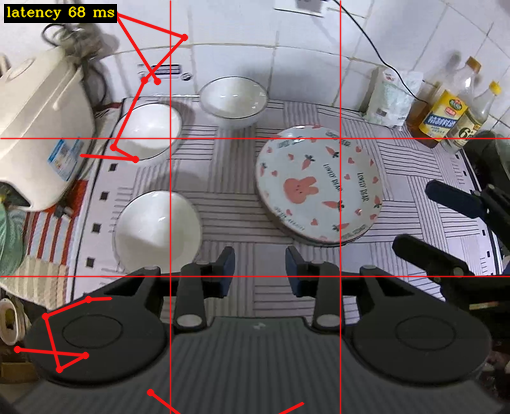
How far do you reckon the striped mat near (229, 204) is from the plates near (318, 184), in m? About 0.138 metres.
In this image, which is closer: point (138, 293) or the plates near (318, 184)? Point (138, 293).
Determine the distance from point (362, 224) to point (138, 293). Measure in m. About 0.308 metres.
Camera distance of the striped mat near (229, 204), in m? About 0.357 metres.
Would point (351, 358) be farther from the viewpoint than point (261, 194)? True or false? False.
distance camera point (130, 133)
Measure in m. About 0.358 metres.
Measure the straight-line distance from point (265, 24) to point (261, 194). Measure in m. About 0.286 metres.
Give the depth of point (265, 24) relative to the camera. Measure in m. About 0.321 metres.
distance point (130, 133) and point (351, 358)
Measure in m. About 0.421 metres.
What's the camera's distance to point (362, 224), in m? About 0.314 metres.
